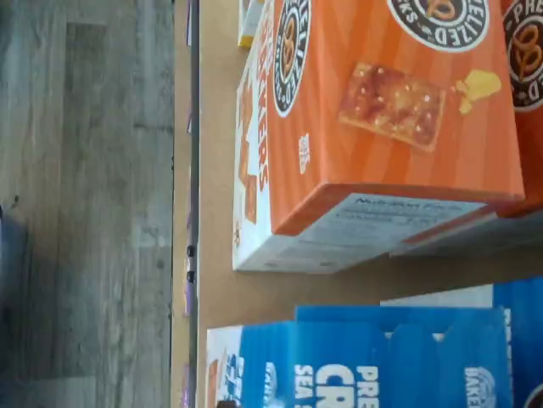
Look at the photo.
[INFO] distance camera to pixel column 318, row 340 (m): 0.142
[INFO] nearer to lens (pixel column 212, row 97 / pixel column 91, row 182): pixel column 212, row 97
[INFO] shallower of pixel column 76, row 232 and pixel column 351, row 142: pixel column 351, row 142
